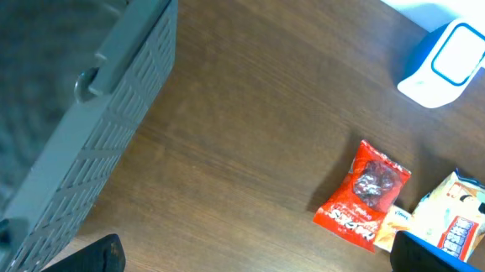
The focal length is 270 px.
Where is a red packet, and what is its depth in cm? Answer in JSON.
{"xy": [351, 214], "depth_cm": 44.7}
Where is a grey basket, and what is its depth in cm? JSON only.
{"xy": [44, 210], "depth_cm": 15.0}
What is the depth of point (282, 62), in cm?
46.7
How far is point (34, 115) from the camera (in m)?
0.361
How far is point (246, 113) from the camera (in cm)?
45.1
